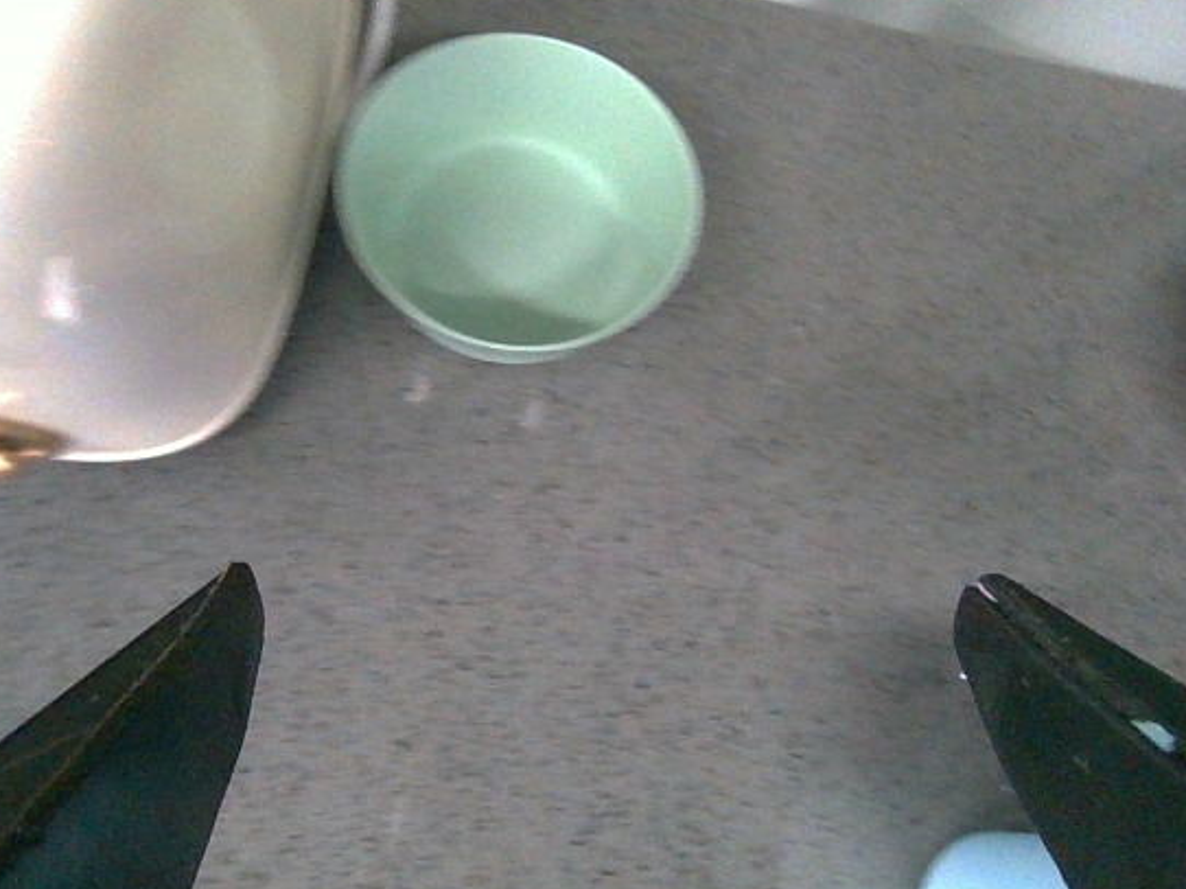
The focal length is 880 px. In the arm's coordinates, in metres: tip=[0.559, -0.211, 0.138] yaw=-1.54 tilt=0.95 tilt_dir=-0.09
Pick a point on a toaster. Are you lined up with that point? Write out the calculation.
Toaster: at (90, 75)
Where the gripper would land if lowered vertically: (436, 727)
Error right in the image ~ -0.087 m
Error up in the image ~ 0.104 m
Image right, in the arm's axes = (cos(yaw), sin(yaw)) = (cos(-1.54), sin(-1.54)) = (0.031, -1.000)
Image up, in the arm's axes = (-sin(yaw), cos(yaw)) = (1.000, 0.031)
Move = error right * image right + error up * image up = -0.087 * (0.031, -1.000) + 0.104 * (1.000, 0.031) = (0.101, 0.090) m
Target = tip + move = (0.559, -0.211) + (0.101, 0.090) = (0.660, -0.121) m
Length of the move = sqrt(0.101**2 + 0.090**2) = 0.135 m
Lined up (within 0.02 m)? 0.135 >= 0.02, so no
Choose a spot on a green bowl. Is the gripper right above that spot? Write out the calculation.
Green bowl: at (517, 180)
Where the gripper would land if lowered vertically: (436, 727)
Error right in the image ~ 0.018 m
Error up in the image ~ 0.203 m
Image right, in the arm's axes = (cos(yaw), sin(yaw)) = (cos(-1.54), sin(-1.54)) = (0.031, -1.000)
Image up, in the arm's axes = (-sin(yaw), cos(yaw)) = (1.000, 0.031)
Move = error right * image right + error up * image up = 0.018 * (0.031, -1.000) + 0.203 * (1.000, 0.031) = (0.204, -0.012) m
Target = tip + move = (0.559, -0.211) + (0.204, -0.012) = (0.763, -0.223) m
Length of the move = sqrt(0.204**2 + (-0.012)**2) = 0.204 m
Lined up (within 0.02 m)? 0.204 >= 0.02, so no
